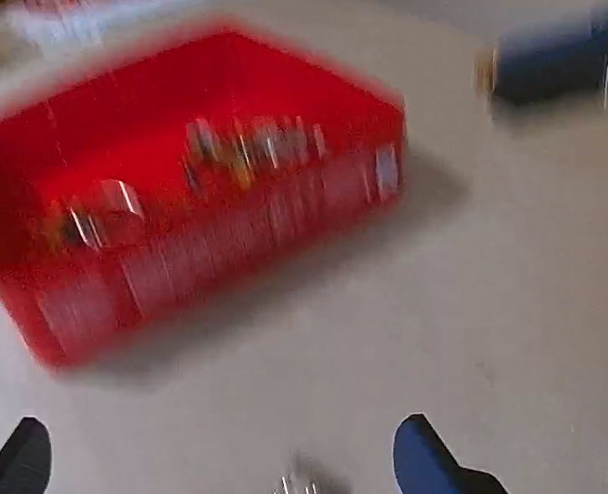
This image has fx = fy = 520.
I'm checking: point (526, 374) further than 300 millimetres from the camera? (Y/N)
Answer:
N.
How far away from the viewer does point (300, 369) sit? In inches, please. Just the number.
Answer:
9.4
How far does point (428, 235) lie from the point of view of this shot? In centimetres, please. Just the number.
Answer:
30.4
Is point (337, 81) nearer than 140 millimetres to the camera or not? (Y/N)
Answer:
N.
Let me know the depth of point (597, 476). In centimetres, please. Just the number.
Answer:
18.7
